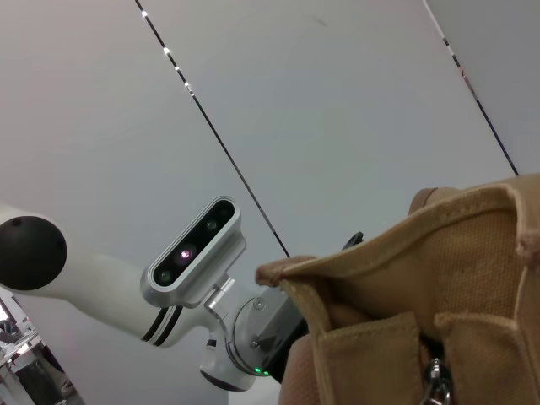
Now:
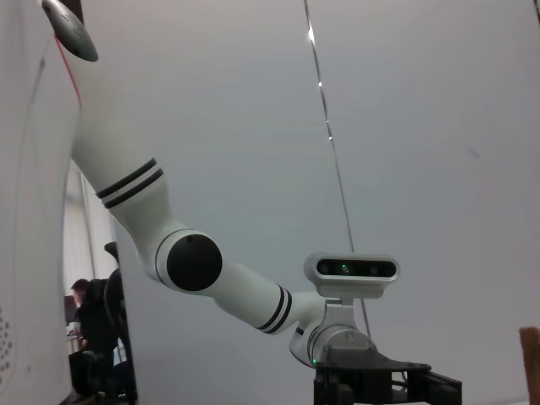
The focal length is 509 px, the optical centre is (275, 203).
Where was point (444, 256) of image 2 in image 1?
[323, 139]
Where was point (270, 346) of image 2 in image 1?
hidden
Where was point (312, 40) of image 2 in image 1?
out of view
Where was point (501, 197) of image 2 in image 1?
[359, 59]
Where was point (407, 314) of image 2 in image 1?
[307, 208]
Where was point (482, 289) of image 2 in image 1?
[368, 158]
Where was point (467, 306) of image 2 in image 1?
[359, 179]
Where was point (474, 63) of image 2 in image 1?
out of view
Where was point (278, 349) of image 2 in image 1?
hidden
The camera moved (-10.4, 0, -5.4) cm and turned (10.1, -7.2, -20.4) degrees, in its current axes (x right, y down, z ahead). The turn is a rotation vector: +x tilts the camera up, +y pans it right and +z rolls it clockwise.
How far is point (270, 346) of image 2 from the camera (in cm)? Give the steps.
Same point in image 1: hidden, so can't triangulate
Depth: about 87.5 cm
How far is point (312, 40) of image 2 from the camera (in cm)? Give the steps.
Same point in image 1: out of view, so can't triangulate
Depth: about 93.2 cm
